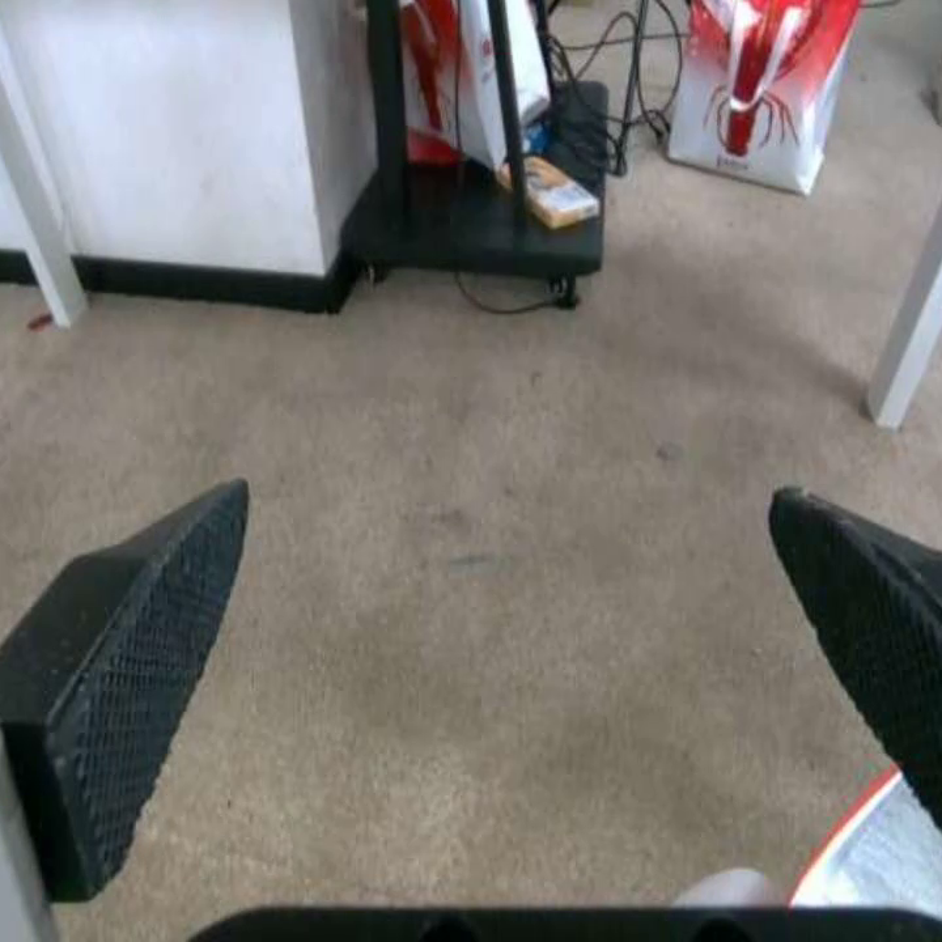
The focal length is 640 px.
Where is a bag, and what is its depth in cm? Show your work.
Position in the image: (766, 60)
Endpoints: (686, 63), (835, 98)
Size in pixels = sqrt((835 - 686)**2 + (98 - 63)**2) = 153 px
Real size ~ 27.6 cm
Depth = focal length * real size / size in pixels = 640 * 27.6 / 153 = 115.5 cm
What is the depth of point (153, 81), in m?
0.87
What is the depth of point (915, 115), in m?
1.48
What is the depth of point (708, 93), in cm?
123.5
